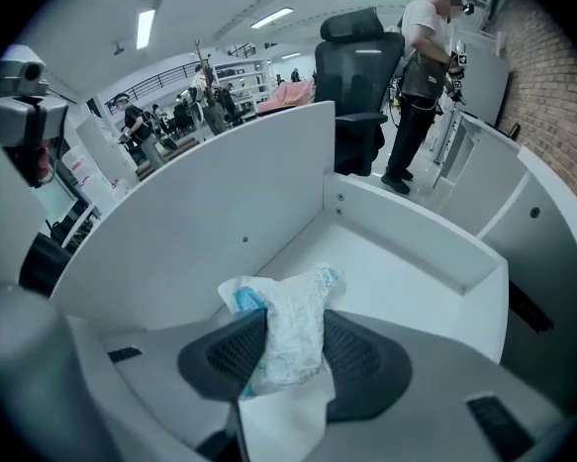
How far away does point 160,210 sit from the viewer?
0.09 meters

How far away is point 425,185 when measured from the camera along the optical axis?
108.5 centimetres

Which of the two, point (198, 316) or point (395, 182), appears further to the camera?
point (395, 182)

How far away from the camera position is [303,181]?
0.654ft

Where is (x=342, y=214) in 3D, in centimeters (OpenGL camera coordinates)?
(9.6, 3.0, -25.4)

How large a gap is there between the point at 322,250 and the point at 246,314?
6.73 inches

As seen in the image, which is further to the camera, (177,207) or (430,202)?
(430,202)

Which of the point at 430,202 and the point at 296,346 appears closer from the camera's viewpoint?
the point at 296,346

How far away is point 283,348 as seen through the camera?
0.09m

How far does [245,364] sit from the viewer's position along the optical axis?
7.8 cm

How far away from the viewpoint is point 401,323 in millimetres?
149

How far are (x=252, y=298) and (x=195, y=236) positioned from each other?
75mm

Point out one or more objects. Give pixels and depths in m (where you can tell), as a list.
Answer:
- black office chair (355,67)
- standing person (424,67)
- open desk drawer (410,266): 0.192 m

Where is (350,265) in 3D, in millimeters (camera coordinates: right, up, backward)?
(97, -54, -216)

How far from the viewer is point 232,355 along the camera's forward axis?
0.07m

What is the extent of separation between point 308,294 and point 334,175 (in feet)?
0.61

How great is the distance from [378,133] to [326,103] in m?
0.57

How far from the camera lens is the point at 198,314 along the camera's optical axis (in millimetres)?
159
